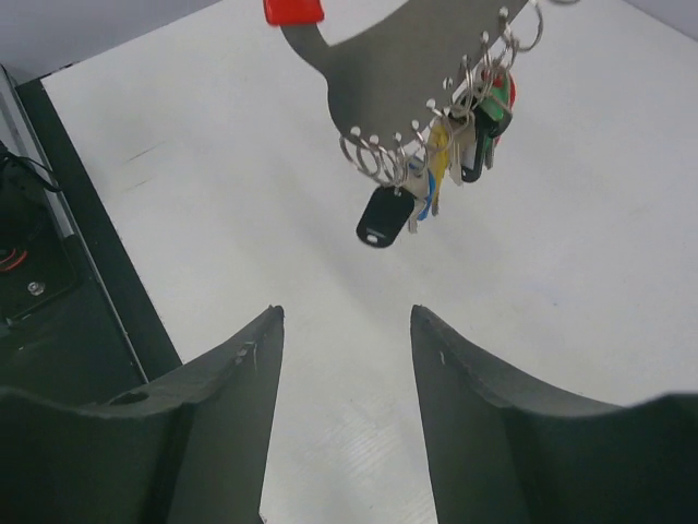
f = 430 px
**Is the red grip at [291, 16] within a radius of 0.18 m around the gripper fingertips? True or false?**
true

